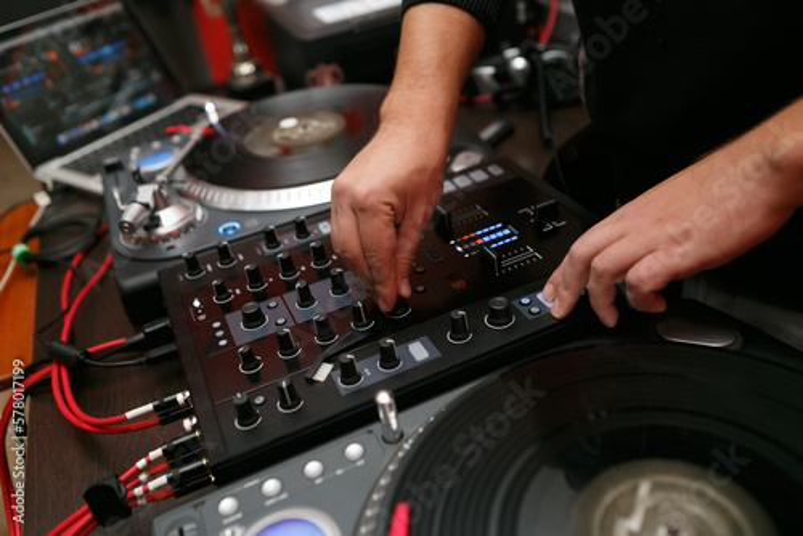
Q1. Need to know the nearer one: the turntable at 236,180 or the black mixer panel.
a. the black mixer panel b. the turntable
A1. a

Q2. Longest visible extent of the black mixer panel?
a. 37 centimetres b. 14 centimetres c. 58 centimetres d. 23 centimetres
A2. a

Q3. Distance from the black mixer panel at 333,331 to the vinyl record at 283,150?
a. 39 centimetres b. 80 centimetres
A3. a

